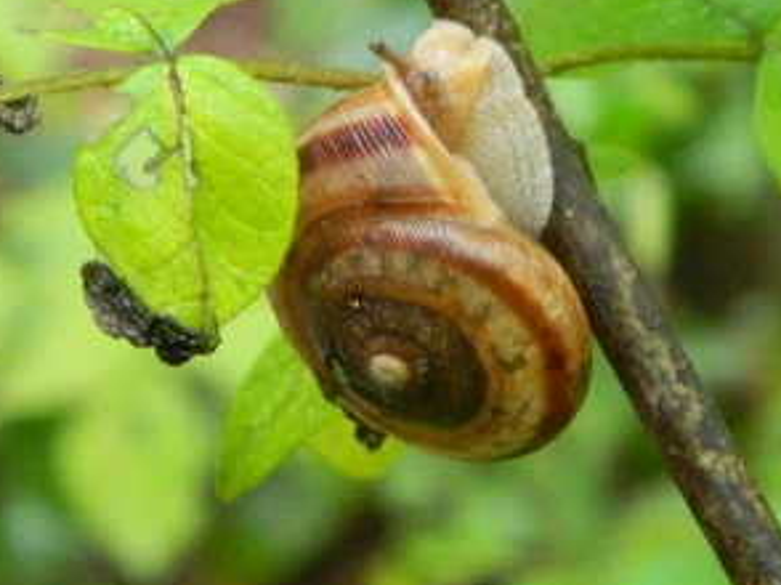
(1) To grasp the snail shell, what opening width is needed? Tell me briefly.
Solution: Just about 0.022 metres.
(2) Give the true size of the snail shell along its longest axis. Answer in a sentence.
Solution: I'd put the snail shell at 0.035 metres.
